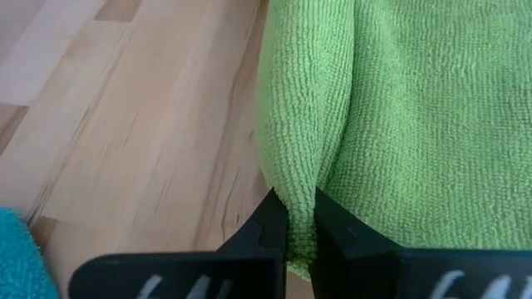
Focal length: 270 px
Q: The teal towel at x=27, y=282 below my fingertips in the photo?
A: Yes.
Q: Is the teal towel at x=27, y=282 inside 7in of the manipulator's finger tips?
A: Yes.
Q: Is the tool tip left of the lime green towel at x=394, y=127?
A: Yes.
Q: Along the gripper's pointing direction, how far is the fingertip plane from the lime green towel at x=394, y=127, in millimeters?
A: 26
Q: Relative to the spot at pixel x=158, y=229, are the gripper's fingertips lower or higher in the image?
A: Higher.
